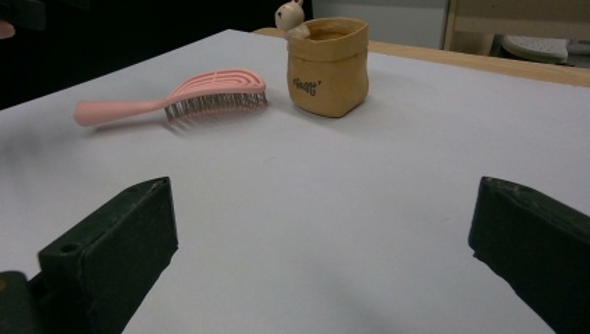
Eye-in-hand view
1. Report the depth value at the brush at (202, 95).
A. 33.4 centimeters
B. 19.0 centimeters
A.
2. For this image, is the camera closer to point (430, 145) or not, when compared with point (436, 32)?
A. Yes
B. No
A.
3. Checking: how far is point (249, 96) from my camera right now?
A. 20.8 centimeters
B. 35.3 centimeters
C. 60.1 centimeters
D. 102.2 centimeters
B.
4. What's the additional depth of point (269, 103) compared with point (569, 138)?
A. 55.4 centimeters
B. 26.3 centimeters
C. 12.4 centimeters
C.
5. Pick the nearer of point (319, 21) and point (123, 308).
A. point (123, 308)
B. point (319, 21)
A.
